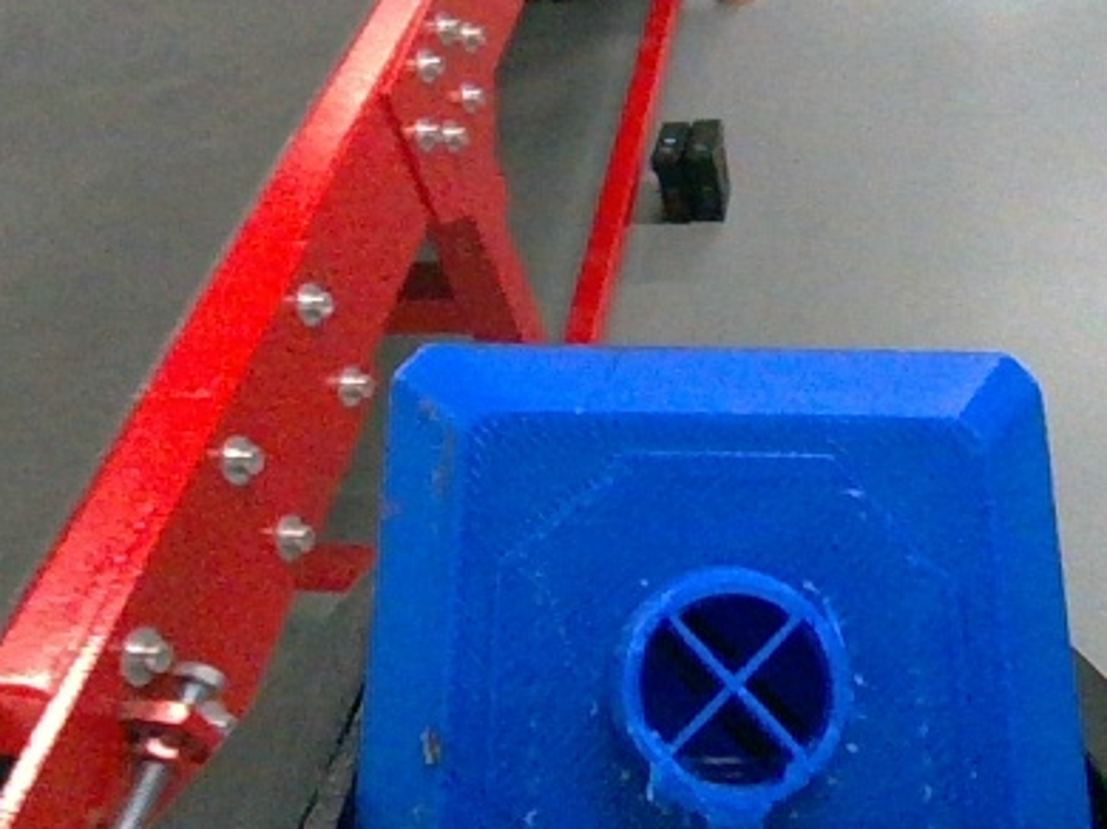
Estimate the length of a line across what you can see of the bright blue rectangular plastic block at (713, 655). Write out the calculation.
Actual size ~ 4.2 cm
Edges: (373, 655), (1068, 655)
Size in pixels = 1068 - 373 = 695 px
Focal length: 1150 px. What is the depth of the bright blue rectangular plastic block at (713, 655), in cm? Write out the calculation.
Depth = focal length * actual size / size in pixels = 1150 * 4.2 / 695 = 6.9 cm
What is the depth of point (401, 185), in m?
0.645
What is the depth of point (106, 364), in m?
0.491
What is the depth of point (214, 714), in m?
0.406
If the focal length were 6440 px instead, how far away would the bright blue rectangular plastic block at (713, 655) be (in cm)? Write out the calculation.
Depth = focal length * actual size / size in pixels = 6440 * 4.2 / 695 = 38.9 cm
